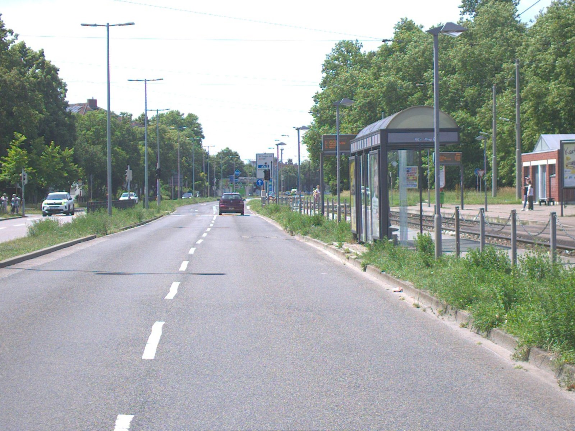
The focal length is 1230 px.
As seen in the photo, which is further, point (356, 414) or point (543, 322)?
point (543, 322)

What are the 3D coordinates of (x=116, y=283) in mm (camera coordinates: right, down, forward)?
(-2654, 1050, 19171)

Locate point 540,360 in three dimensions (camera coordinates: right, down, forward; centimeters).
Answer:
(225, 128, 1096)

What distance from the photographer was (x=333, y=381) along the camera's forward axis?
32.2ft

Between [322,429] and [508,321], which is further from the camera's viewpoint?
[508,321]

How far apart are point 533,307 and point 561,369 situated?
2.22 metres

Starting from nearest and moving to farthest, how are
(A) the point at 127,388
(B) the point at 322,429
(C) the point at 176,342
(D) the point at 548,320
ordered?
1. (B) the point at 322,429
2. (A) the point at 127,388
3. (D) the point at 548,320
4. (C) the point at 176,342

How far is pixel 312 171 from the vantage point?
178 feet

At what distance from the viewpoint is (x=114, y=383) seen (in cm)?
952

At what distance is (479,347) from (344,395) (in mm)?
3153

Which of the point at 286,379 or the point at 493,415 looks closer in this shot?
the point at 493,415

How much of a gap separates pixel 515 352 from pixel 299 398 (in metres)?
3.33

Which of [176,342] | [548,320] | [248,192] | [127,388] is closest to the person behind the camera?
[127,388]

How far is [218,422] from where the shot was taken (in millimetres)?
8082

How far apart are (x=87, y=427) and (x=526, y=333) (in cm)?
537

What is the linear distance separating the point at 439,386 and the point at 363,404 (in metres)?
1.03

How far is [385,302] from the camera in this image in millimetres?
16515

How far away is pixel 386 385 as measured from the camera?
975 centimetres

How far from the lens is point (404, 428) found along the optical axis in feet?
26.4

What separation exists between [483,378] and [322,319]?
454cm

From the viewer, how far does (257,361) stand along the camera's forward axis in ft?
36.2

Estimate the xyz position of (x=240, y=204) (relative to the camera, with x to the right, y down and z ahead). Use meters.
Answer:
(-2.98, -0.70, 78.71)

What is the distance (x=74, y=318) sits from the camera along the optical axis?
1438 cm
